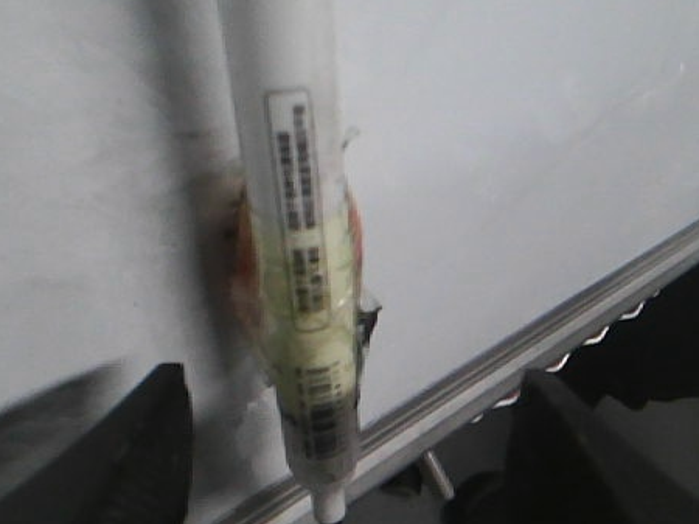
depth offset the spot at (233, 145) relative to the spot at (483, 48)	-3.0 centimetres.
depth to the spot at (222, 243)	13.3 centimetres.
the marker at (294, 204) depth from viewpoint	10.7 centimetres.
